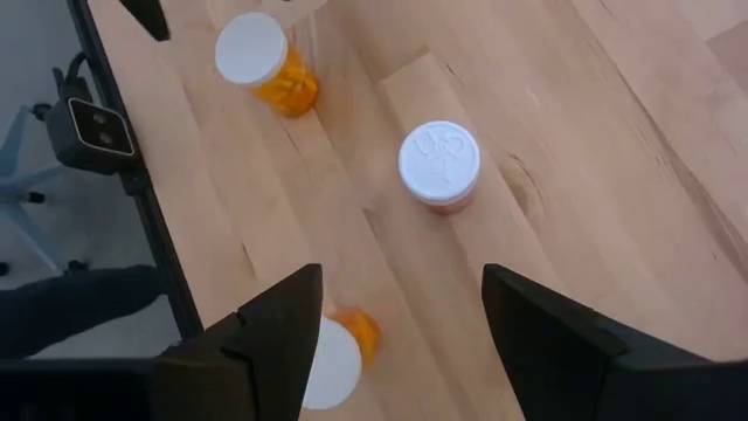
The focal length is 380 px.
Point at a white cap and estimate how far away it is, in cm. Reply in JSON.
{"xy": [253, 42], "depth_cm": 22.4}
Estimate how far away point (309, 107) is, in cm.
28.0
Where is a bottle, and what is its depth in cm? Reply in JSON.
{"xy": [261, 64], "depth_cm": 22.1}
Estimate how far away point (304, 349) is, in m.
0.086
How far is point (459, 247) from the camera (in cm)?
24.8
